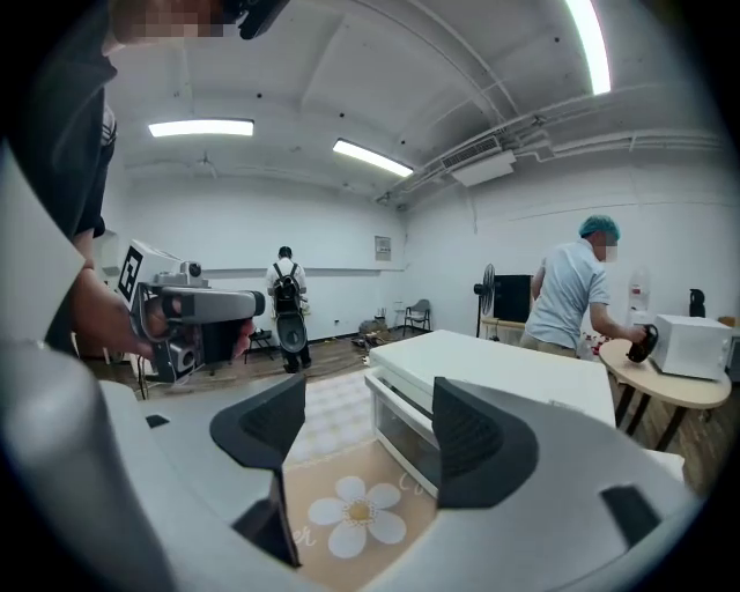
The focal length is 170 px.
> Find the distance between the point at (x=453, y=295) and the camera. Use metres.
around 3.10 m
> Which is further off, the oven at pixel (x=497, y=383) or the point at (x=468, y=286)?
the point at (x=468, y=286)
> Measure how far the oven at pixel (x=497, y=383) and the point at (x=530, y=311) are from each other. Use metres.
around 1.84 m
